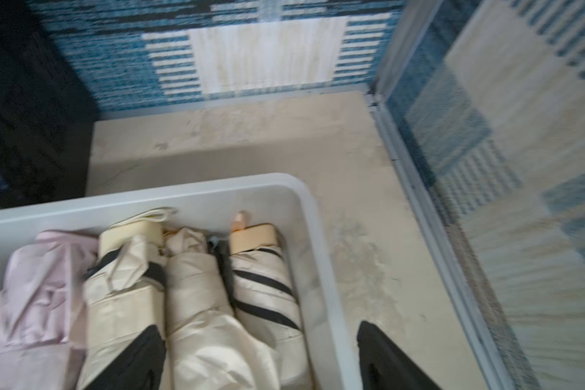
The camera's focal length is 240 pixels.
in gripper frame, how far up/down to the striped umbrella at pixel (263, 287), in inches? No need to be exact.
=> down 4 in
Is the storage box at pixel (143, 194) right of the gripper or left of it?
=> left
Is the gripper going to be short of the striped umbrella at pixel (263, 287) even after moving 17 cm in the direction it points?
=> nope
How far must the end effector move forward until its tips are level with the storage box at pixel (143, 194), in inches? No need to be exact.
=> 5 in
